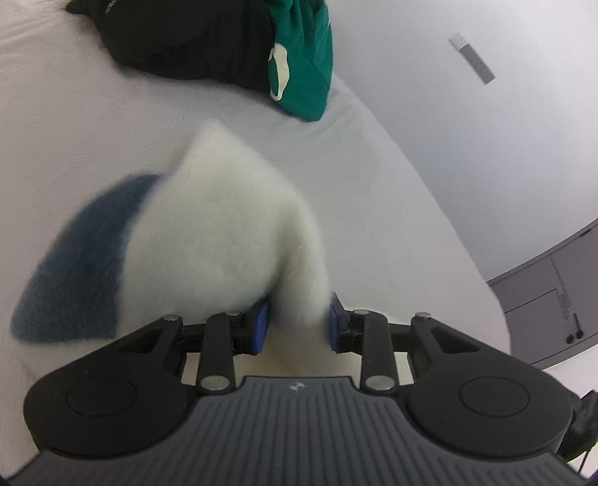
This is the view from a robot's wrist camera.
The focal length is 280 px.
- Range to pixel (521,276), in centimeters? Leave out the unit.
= 144.9
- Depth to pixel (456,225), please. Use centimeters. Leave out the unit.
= 157.2
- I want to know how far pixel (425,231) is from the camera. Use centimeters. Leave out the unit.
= 58.7
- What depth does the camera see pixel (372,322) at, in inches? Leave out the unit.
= 3.8
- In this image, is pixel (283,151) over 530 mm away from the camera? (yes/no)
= no
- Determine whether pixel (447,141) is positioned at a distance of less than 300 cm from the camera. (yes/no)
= yes
